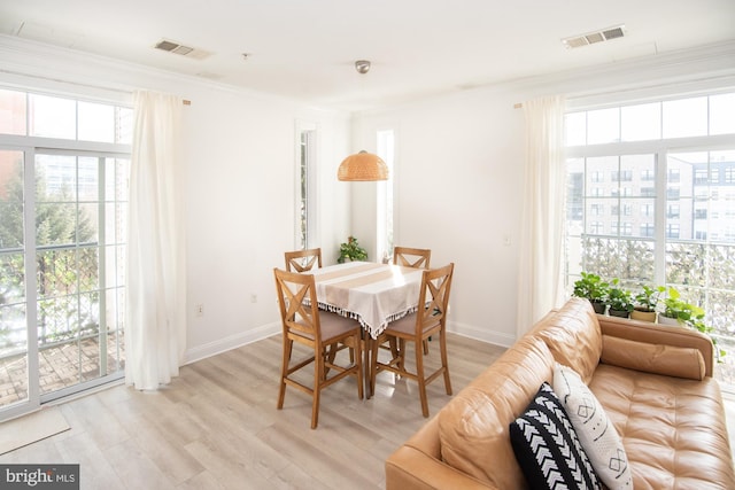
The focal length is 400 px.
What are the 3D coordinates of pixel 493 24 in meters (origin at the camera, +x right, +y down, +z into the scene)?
(0.83, -1.46, 2.66)

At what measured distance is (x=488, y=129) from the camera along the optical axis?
4.21 meters

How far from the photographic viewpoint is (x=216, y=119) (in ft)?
12.9

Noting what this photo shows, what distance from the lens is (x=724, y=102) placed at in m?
3.15

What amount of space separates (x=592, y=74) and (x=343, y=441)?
11.9ft

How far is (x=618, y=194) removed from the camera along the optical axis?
3605mm

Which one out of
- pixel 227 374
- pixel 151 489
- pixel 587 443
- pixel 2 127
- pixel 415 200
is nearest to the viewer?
pixel 587 443

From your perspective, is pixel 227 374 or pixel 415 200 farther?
pixel 415 200

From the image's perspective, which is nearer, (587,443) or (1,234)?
(587,443)

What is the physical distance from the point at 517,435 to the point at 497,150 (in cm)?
336

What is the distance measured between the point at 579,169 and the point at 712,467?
109 inches

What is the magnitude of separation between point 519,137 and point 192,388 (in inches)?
149

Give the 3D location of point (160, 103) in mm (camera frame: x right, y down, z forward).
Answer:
(-1745, -1189, 3391)

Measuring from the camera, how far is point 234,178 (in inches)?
163

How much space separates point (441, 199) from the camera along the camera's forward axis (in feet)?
15.1

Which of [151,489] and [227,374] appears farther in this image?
[227,374]

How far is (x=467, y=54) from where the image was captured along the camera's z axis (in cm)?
320

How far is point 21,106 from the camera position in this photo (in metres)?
2.87

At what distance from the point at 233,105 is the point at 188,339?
236 cm

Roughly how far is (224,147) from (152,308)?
1682 millimetres

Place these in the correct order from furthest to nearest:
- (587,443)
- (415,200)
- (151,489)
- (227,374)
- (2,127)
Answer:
(415,200), (227,374), (2,127), (151,489), (587,443)

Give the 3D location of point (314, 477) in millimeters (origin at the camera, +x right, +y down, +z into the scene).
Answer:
(-297, 1295, 2236)

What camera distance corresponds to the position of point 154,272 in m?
3.40
